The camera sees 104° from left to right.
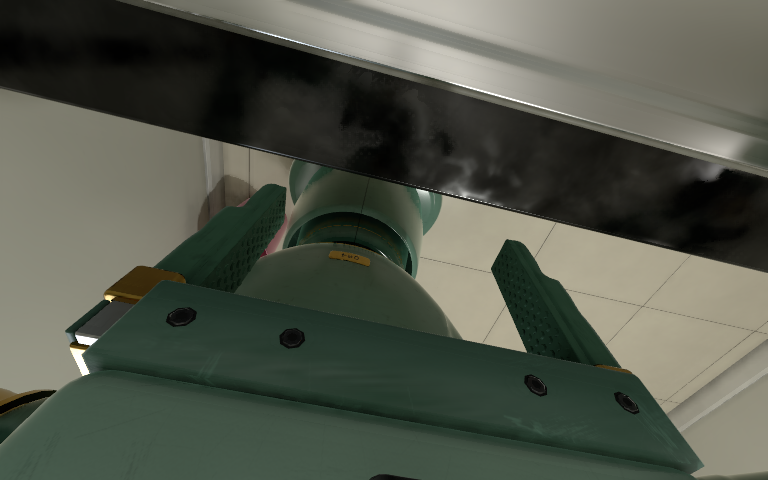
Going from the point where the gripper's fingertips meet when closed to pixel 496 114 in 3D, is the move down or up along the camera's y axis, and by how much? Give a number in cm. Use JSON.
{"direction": "up", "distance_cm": 8.7}

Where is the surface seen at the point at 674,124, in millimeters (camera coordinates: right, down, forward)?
(210, -84, 217)

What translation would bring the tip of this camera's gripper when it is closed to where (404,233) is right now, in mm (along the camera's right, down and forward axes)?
(38, -9, 479)

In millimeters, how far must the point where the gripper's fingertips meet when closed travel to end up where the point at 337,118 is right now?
120

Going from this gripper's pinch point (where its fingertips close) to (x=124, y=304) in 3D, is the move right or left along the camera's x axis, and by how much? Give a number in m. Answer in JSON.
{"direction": "left", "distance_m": 0.064}

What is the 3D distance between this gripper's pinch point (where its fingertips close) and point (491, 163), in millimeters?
130

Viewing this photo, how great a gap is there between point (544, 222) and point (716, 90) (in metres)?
1.062

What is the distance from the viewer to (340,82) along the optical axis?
0.698ft

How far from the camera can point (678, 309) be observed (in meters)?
1.391

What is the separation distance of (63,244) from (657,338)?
2245mm

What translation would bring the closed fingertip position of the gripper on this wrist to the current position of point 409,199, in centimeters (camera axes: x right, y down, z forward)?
(5.7, -9.4, 58.1)

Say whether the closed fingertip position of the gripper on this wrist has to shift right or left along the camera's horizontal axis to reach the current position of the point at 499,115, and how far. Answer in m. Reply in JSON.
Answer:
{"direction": "right", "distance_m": 0.079}

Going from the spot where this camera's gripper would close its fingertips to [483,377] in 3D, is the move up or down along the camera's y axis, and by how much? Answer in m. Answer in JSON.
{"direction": "down", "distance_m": 0.033}

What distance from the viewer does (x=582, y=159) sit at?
0.233 m

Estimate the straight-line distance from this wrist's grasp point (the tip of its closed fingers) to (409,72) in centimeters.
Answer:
12.4

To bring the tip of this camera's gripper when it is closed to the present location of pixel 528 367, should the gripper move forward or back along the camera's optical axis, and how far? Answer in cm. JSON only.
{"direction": "back", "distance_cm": 8.7}

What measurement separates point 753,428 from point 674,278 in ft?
3.042

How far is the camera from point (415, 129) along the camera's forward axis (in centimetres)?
22.7

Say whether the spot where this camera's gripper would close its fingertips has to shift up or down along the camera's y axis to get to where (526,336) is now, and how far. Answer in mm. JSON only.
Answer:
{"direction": "down", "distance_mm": 43}

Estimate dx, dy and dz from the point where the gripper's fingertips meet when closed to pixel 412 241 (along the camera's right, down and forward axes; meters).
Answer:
(0.056, 0.008, 0.497)
